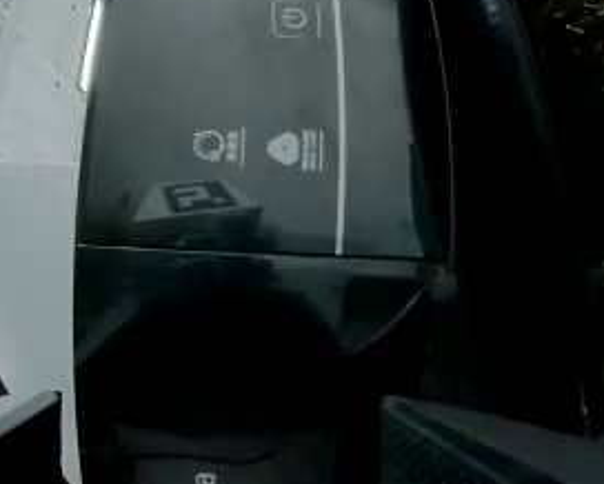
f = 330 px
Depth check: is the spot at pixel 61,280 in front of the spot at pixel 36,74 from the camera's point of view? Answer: yes
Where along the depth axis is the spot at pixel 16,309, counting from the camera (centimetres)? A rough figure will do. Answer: around 116 cm
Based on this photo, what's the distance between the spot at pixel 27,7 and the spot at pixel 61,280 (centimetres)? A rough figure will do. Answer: around 239 cm
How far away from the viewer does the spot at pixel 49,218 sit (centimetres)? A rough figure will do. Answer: around 127 cm
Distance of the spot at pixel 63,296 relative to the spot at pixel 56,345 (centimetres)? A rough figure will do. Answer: around 23 cm
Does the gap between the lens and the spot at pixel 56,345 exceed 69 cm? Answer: yes
